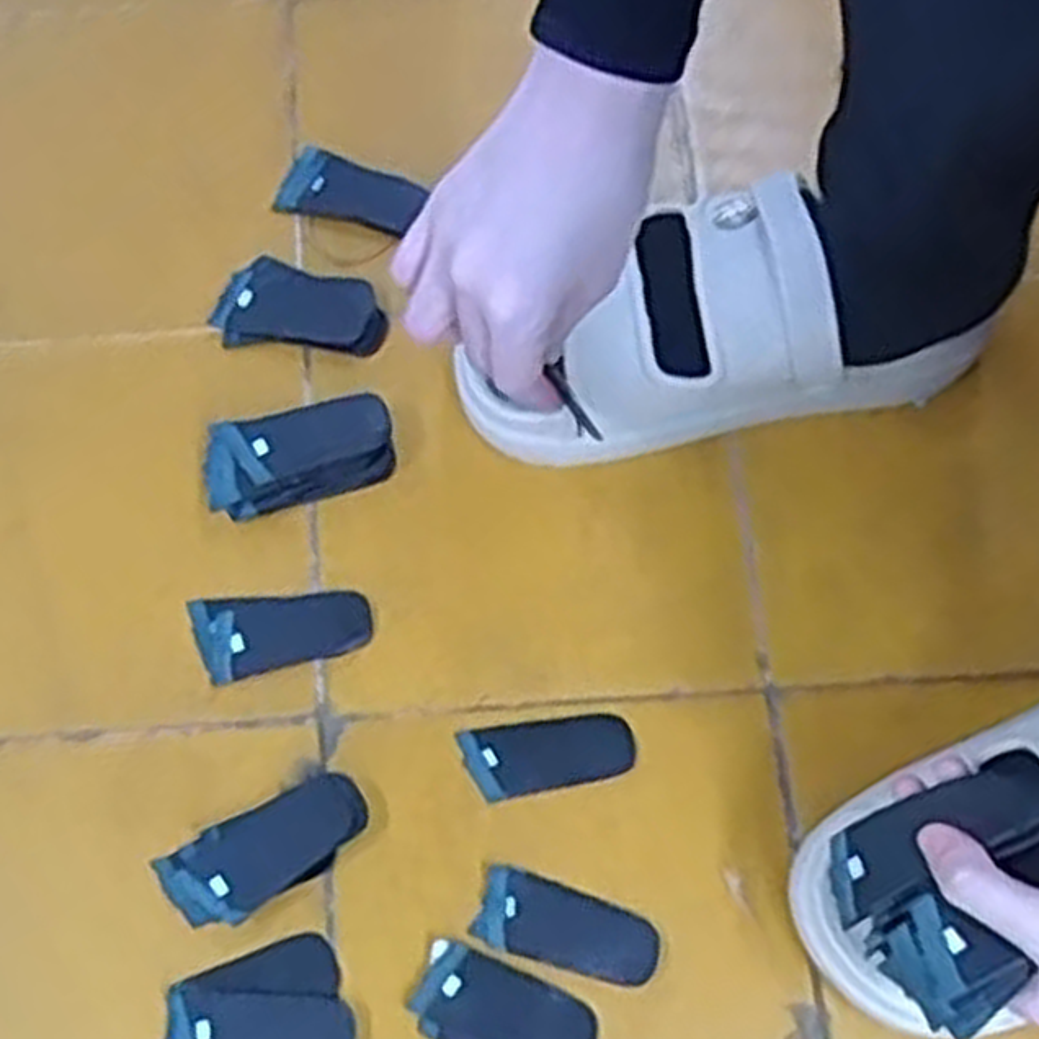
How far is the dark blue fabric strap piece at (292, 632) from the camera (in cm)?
60.8
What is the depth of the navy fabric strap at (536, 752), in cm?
58.5
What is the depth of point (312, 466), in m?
0.609
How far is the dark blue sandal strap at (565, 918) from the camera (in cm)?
55.9
